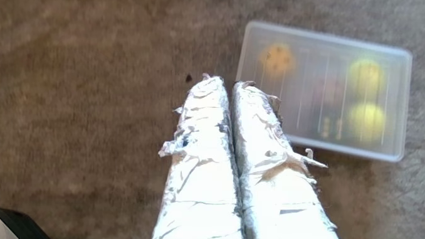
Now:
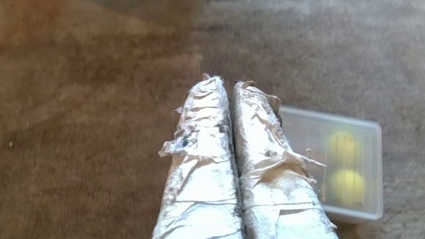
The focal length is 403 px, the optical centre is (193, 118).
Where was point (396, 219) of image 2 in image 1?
[415, 154]
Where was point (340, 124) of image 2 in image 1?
[364, 51]
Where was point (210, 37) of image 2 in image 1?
out of view
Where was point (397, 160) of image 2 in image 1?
[423, 89]
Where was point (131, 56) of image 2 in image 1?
out of view
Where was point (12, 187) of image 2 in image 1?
out of view
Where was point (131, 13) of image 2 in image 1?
out of view
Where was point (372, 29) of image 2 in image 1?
out of view
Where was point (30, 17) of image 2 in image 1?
out of view
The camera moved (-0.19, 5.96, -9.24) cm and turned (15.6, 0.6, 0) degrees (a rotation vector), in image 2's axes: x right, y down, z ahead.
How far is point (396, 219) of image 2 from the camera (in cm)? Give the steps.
Match in image 1: (415, 154)
Lens distortion: small
Corrected for the turn = (415, 154) rotated by (-15.6, -0.6, 0) degrees = (424, 270)
Disparity in y = 270 − 219 = 51 px
Pixels from centre = 270 − 118 = 152 px
Depth = (focal length × move down − pixels from centre × move ahead) ÷ disparity = (403 × 5.96 − 152 × (-9.24)) ÷ 51 = (2401.88 − (-1404.48)) ÷ 51 = 3806.36 ÷ 51 = 74.6 cm
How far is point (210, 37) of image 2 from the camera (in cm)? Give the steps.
Match in image 1: out of view, so can't triangulate
Estimated depth ≈ 94.9 cm
